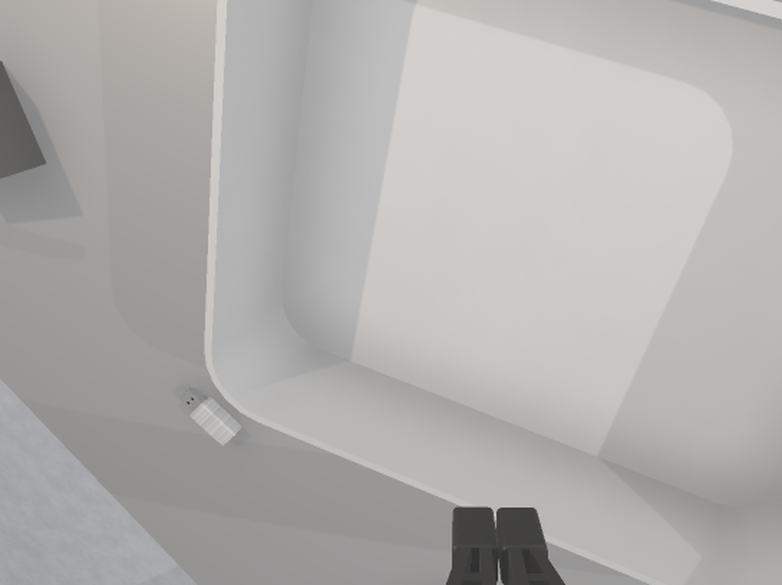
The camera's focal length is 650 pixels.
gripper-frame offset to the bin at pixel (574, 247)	Right: 46 mm, up: 57 mm, forward: 153 mm
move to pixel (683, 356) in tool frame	Right: 99 mm, up: 6 mm, forward: 156 mm
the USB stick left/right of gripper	Left
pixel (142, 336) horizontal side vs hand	Left
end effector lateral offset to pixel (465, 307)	Left: 4 mm
